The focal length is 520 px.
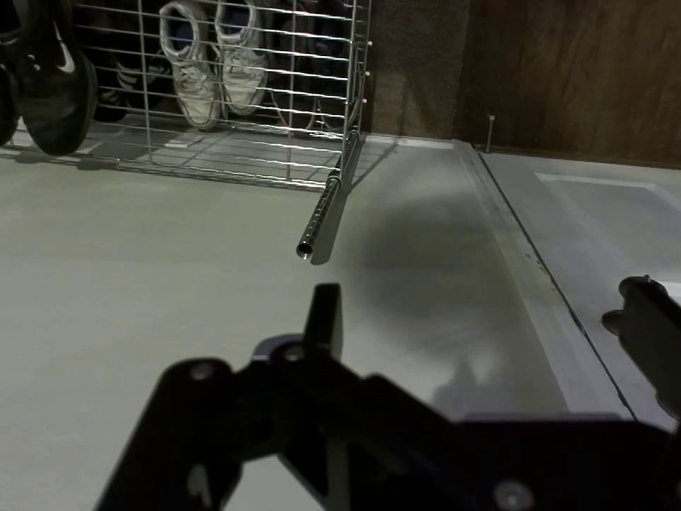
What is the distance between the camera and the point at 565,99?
55.07 inches

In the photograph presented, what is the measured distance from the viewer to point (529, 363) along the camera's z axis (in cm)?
51.2

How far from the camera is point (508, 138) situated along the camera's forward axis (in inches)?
57.18

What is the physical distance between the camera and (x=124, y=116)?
1.340 m

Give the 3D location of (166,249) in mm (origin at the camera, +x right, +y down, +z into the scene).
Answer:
(-230, -8, 720)

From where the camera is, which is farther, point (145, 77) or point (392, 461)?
point (145, 77)

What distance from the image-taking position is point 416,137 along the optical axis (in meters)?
1.459

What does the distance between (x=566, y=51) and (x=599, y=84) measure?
0.431ft

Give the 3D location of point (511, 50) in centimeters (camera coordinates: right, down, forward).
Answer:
(46.0, -55.2, 136.2)

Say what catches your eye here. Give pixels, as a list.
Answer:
- wire rack (214, 167)

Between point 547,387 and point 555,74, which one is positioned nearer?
point 547,387

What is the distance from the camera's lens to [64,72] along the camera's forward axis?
852 millimetres

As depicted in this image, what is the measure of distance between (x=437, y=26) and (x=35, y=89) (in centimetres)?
94.5

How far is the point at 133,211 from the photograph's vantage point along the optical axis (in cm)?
83.7

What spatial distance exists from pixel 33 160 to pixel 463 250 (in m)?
0.836

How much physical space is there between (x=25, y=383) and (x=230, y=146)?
859 millimetres

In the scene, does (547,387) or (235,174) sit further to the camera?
(235,174)

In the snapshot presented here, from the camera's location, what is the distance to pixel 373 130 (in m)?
1.480
